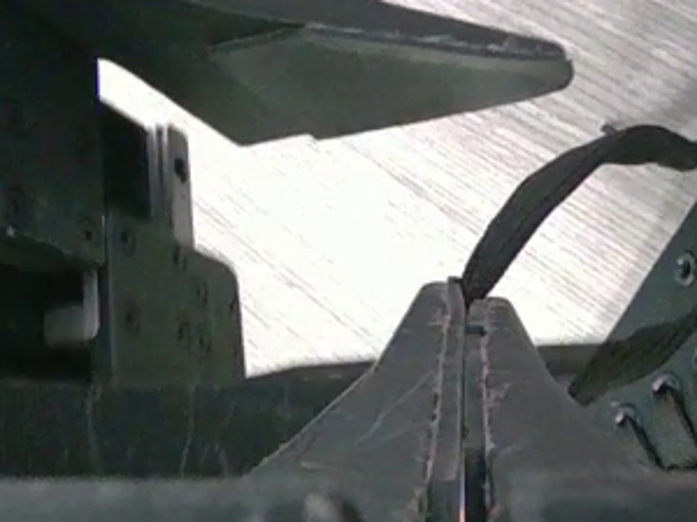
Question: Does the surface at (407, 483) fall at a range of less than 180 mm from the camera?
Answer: Yes

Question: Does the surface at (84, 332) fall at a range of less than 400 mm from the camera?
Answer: Yes

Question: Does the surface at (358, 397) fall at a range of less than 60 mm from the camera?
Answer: No

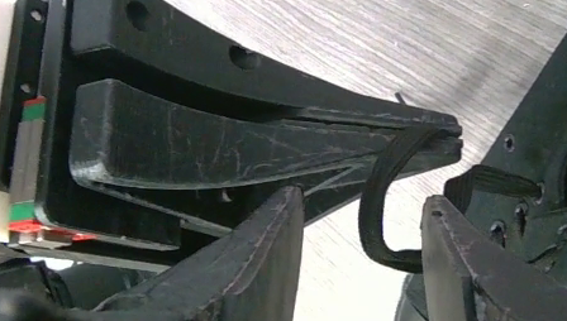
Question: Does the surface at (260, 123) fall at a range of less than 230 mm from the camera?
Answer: Yes

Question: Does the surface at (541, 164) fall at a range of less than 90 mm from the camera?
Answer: No

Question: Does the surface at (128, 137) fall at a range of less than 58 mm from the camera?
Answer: No

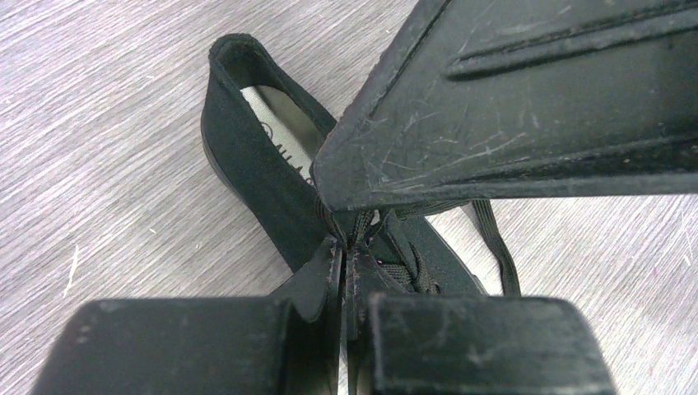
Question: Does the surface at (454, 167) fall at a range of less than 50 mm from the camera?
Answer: No

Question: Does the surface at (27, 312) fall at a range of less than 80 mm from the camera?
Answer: No

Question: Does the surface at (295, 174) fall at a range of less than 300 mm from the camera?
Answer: Yes

